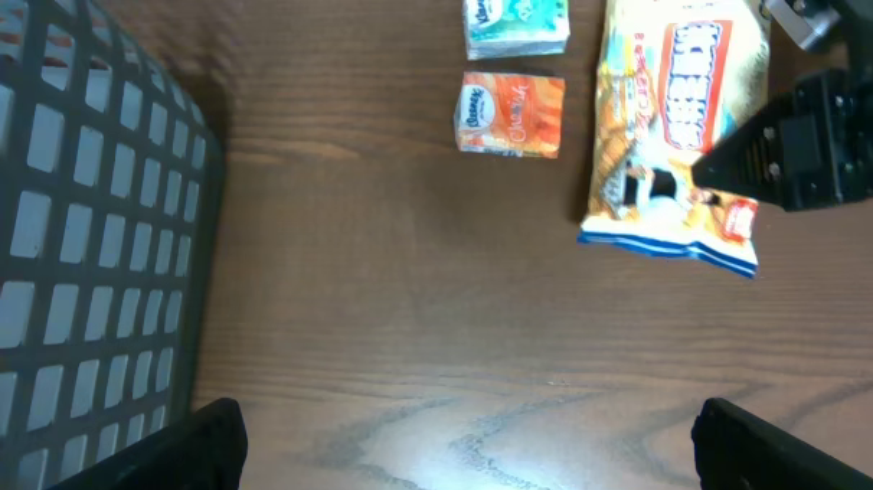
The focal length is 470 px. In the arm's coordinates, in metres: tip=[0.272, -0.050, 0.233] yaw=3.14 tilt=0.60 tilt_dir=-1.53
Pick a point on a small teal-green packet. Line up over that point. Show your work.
Small teal-green packet: pixel (513, 28)
Going straight down, the gripper lands at: (471, 355)
Offset right in the picture ≈ 0.029 m
Offset up in the picture ≈ 0.231 m
Picture right, in the arm's axes = (cos(yaw), sin(yaw)) = (cos(3.14), sin(3.14)) = (-1.000, 0.002)
Picture up, in the arm's axes = (-sin(yaw), cos(yaw)) = (-0.002, -1.000)
Move = offset right × picture right + offset up × picture up = 0.029 × (-1.000, 0.002) + 0.231 × (-0.002, -1.000) = (-0.029, -0.231) m
New position = tip + move = (0.272, -0.050) + (-0.029, -0.231) = (0.243, -0.281) m
Distance to move = √((-0.029)² + (-0.231)²) = 0.233 m
Lined up before moving (within 0.02 m)? 0.233 ≥ 0.02, so no
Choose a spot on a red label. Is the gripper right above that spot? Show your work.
Red label: pixel (696, 43)
Going straight down, the gripper lands at: (471, 355)
Offset right in the picture ≈ 0.156 m
Offset up in the picture ≈ 0.217 m
Picture right, in the arm's axes = (cos(yaw), sin(yaw)) = (cos(3.14), sin(3.14)) = (-1.000, 0.002)
Picture up, in the arm's axes = (-sin(yaw), cos(yaw)) = (-0.002, -1.000)
Move = offset right × picture right + offset up × picture up = 0.156 × (-1.000, 0.002) + 0.217 × (-0.002, -1.000) = (-0.156, -0.217) m
New position = tip + move = (0.272, -0.050) + (-0.156, -0.217) = (0.116, -0.267) m
Distance to move = √((-0.156)² + (-0.217)²) = 0.267 m
Lined up (within 0.02 m)? 0.267 ≥ 0.02, so no
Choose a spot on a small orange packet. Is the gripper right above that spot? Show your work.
Small orange packet: pixel (510, 103)
Going straight down, the gripper lands at: (471, 355)
Offset right in the picture ≈ 0.026 m
Offset up in the picture ≈ 0.176 m
Picture right, in the arm's axes = (cos(yaw), sin(yaw)) = (cos(3.14), sin(3.14)) = (-1.000, 0.002)
Picture up, in the arm's axes = (-sin(yaw), cos(yaw)) = (-0.002, -1.000)
Move = offset right × picture right + offset up × picture up = 0.026 × (-1.000, 0.002) + 0.176 × (-0.002, -1.000) = (-0.026, -0.176) m
New position = tip + move = (0.272, -0.050) + (-0.026, -0.176) = (0.246, -0.226) m
Distance to move = √((-0.026)² + (-0.176)²) = 0.178 m
Lined up (within 0.02 m)? 0.178 ≥ 0.02, so no
